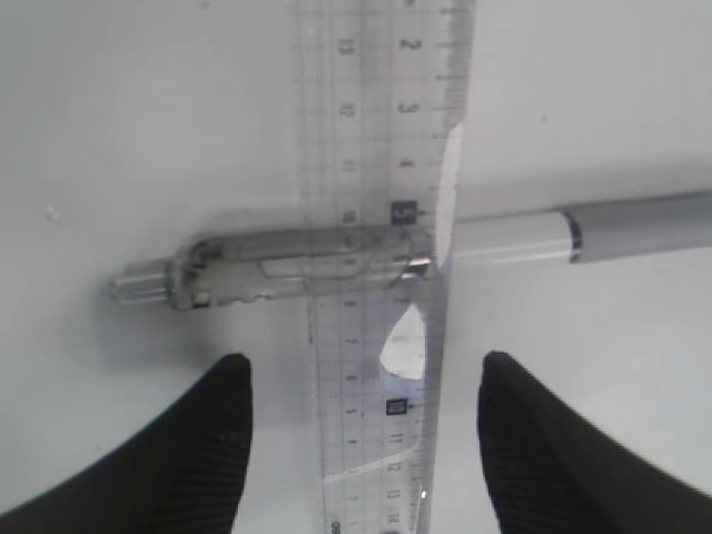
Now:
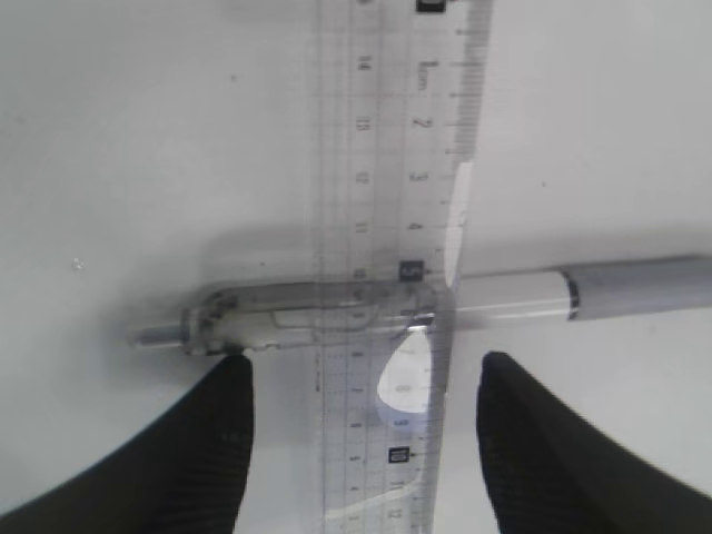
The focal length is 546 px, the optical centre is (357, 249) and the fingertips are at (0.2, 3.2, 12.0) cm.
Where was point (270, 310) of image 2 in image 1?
[258, 260]
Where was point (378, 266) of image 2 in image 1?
[369, 209]
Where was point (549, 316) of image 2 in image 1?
[549, 259]
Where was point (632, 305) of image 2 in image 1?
[637, 245]
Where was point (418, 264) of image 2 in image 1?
[411, 205]
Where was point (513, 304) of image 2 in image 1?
[512, 247]
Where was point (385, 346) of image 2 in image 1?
[379, 295]
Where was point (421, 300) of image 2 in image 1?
[415, 246]
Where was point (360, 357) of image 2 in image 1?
[354, 307]
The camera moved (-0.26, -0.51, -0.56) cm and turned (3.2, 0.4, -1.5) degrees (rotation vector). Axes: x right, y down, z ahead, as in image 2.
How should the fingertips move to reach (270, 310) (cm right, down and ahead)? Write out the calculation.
Match in image 1: (258, 260)
Lens distortion: small
Corrected for the turn = (258, 260) rotated by (-3.2, -0.4, 1.5) degrees = (253, 288)
Disparity in y = 288 − 310 = -22 px
Pixels from centre = 288 − 249 = 39 px
Depth = (focal length × move down − pixels from centre × move ahead) / disparity = (546 × (-0.51) − 39 × (-0.56)) / (-22) = (-278.46 − (-21.84)) / (-22) = -256.62 / (-22) = 11.7 cm
Right of the camera = (x − centre x) × depth / focal length = (270 − 357) × 11.7 / 546 = -1.9 cm
Down from the camera = (y − centre y) × depth / focal length = (310 − 249) × 11.7 / 546 = 1.3 cm
From the fingertips = (right, down, depth) − fingertips = (-1.9, 1.3, 11.7) − (0.2, 3.2, 12.0) = (-2.1, -1.9, -0.3) cm
Between the fingers? no
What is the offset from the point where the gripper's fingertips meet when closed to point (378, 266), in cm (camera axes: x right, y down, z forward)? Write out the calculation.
Match in image 1: (369, 209)
Lens distortion: small
Corrected for the turn = (369, 209) rotated by (-3.2, -0.4, 1.5) degrees = (366, 240)
Disparity in y = 240 − 266 = -26 px
Pixels from centre = 240 − 249 = -9 px
Depth = (focal length × move down − pixels from centre × move ahead) / disparity = (546 × (-0.51) − (-9) × (-0.56)) / (-26) = (-278.46 − 5.04) / (-26) = -283.5 / (-26) = 10.9 cm
Right of the camera = (x − centre x) × depth / focal length = (378 − 357) × 10.9 / 546 = 0.4 cm
Down from the camera = (y − centre y) × depth / focal length = (266 − 249) × 10.9 / 546 = 0.3 cm
From the fingertips = (right, down, depth) − fingertips = (0.4, 0.3, 10.9) − (0.2, 3.2, 12.0) = (0.2, -2.9, -1.1) cm
Between the fingers? no
